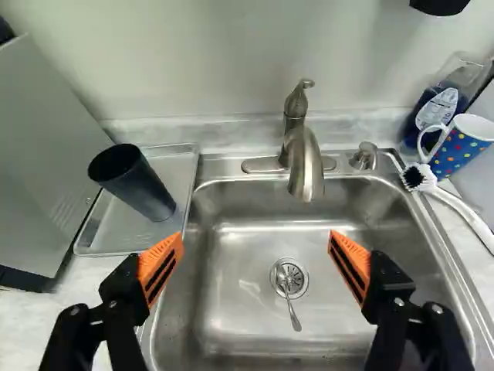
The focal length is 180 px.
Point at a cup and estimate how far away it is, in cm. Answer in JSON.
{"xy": [140, 189], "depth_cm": 33.2}
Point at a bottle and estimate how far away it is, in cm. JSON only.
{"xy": [438, 108], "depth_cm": 40.3}
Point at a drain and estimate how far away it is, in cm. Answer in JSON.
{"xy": [296, 277], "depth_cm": 54.9}
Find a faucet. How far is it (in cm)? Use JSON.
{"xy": [301, 154], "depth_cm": 25.6}
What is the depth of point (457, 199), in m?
0.399
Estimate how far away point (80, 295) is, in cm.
34.9
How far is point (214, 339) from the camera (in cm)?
45.9
